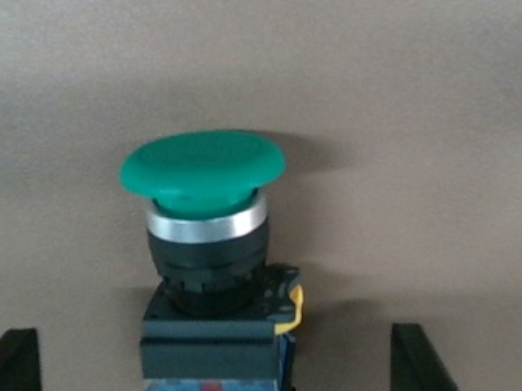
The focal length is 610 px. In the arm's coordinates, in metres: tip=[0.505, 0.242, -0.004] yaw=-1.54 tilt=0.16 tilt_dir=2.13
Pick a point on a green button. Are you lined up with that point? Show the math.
Green button: at (207, 277)
Where the gripper would land: (218, 340)
Offset right in the picture ≈ 0.002 m
Offset up in the picture ≈ 0.027 m
Picture right, in the arm's axes = (cos(yaw), sin(yaw)) = (cos(-1.54), sin(-1.54)) = (0.031, -1.000)
Picture up, in the arm's axes = (-sin(yaw), cos(yaw)) = (1.000, 0.031)
Move = offset right × picture right + offset up × picture up = 0.002 × (0.031, -1.000) + 0.027 × (1.000, 0.031) = (0.027, -0.001) m
Target = tip + move = (0.505, 0.242) + (0.027, -0.001) = (0.532, 0.241) m
Distance to move = √(0.027² + (-0.001)²) = 0.027 m
Lined up (within 0.02 m)? 0.027 ≥ 0.02, so no
